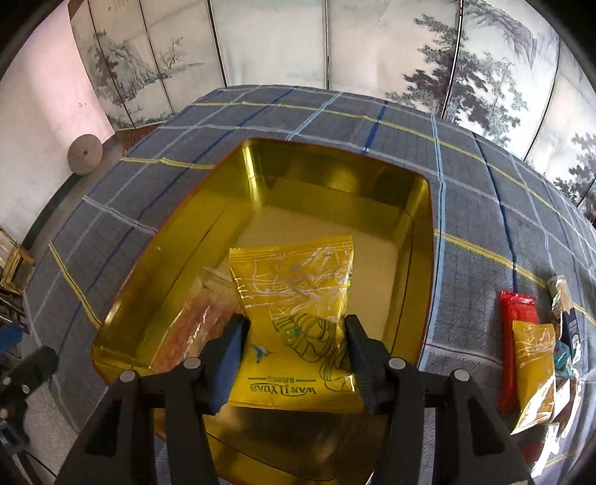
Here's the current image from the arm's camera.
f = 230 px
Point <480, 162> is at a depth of 0.262 m.
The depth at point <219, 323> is 0.138 m.
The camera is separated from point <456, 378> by 0.059 m.
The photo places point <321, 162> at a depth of 0.196 m.
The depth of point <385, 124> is 0.310 m.
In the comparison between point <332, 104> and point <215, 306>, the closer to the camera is point <215, 306>.
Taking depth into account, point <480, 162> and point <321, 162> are 0.302 m apart.
